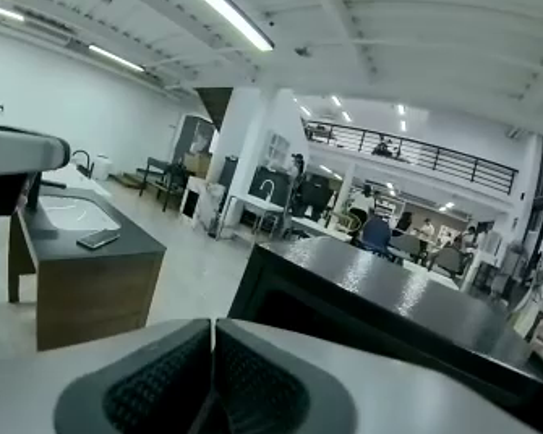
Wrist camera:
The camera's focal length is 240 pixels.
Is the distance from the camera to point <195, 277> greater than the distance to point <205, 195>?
No
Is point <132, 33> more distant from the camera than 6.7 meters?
No
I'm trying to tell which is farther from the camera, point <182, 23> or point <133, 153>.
point <133, 153>
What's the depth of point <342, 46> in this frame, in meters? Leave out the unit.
2.56
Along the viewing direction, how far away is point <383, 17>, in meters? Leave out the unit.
1.86
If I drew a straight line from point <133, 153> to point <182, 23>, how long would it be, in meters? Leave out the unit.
3.47
